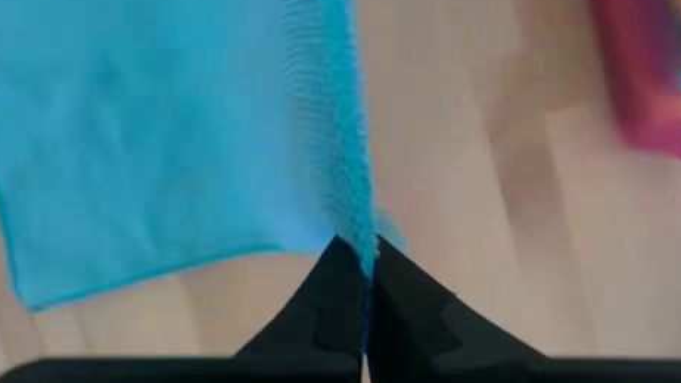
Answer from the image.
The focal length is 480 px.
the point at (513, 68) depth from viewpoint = 35.5 cm.
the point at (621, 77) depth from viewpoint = 36.1 cm.
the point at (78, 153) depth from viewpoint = 30.4 cm.
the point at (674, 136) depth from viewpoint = 33.1 cm.
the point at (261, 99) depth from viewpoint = 31.0 cm.
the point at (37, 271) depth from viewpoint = 30.9 cm.
